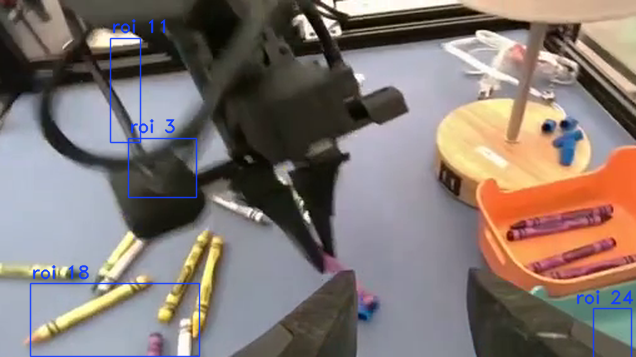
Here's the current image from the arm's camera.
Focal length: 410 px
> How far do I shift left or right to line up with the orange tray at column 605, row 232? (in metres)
Should be 0.18 m right.
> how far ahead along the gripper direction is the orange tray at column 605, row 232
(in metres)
0.22 m forward.
